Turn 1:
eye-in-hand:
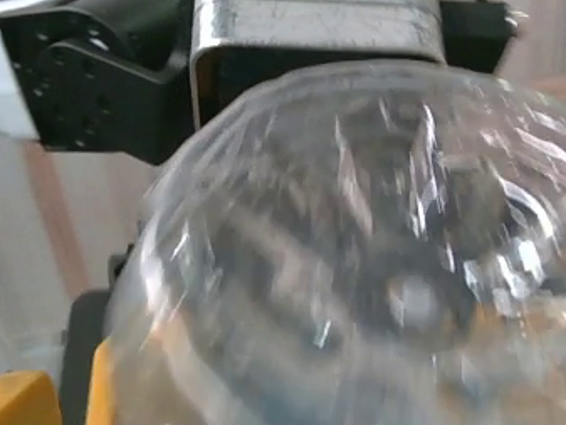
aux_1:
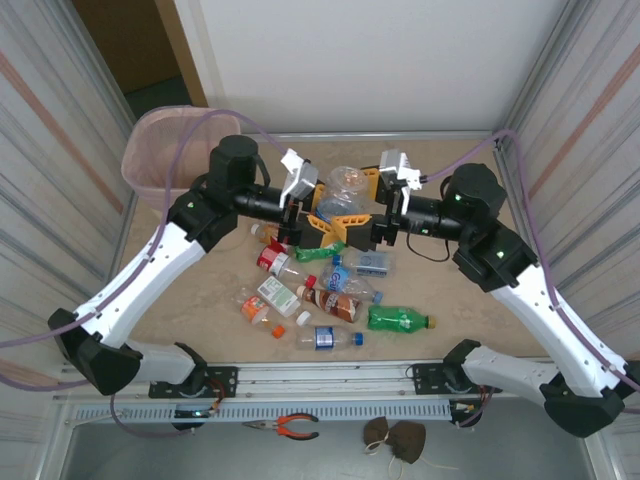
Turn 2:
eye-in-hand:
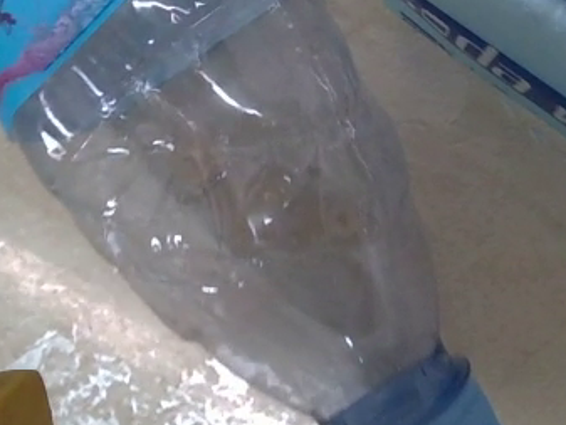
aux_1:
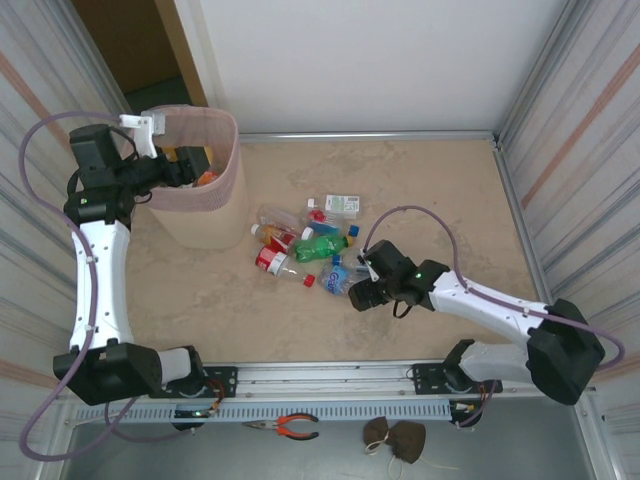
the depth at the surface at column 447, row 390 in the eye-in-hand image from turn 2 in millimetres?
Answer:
118 millimetres
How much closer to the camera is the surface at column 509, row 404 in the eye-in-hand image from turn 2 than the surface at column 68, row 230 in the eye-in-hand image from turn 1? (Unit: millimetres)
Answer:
645 millimetres
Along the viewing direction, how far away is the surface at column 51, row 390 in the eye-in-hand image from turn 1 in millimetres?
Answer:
97 millimetres
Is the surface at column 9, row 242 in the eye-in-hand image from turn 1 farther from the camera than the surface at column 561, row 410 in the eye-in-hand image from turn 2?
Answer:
yes
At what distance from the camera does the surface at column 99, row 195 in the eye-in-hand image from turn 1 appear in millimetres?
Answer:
778 millimetres
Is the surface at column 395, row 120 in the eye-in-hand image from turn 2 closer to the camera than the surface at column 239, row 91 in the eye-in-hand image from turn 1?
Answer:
no
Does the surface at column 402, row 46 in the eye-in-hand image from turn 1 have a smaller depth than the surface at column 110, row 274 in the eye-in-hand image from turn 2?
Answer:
yes
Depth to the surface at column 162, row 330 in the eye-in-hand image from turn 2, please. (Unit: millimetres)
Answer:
161 millimetres
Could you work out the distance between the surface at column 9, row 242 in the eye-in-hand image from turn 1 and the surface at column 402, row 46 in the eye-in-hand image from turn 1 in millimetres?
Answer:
765 millimetres
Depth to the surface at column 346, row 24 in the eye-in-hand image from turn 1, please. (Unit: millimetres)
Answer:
104 millimetres
